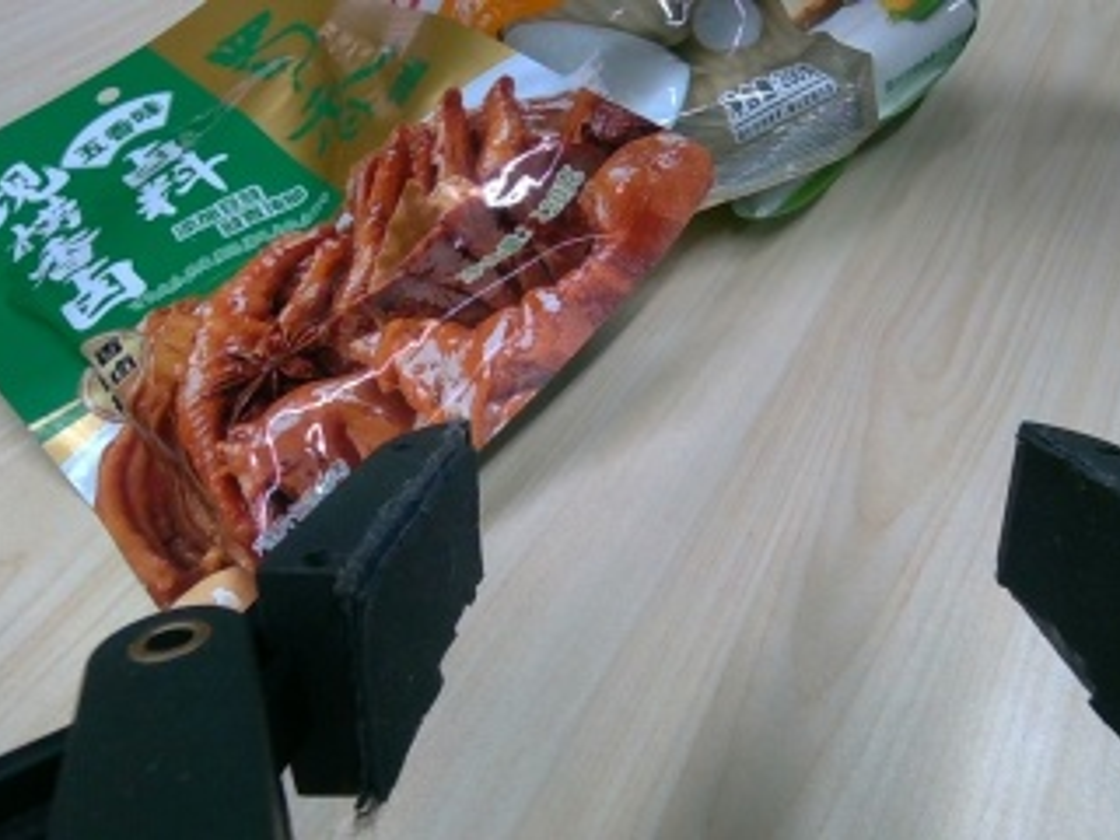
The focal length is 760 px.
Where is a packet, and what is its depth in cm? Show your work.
Pixel: (302, 236)
Endpoints: (18, 416), (576, 87)
Size in the image = sqrt((576 - 18)^2 + (416 - 87)^2) = 648 px
True size ≈ 16.3 cm
Depth = focal length * true size / size in the image = 760 * 16.3 / 648 = 19.1 cm
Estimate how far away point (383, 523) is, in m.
0.072
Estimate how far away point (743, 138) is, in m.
0.210
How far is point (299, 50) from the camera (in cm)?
25.8
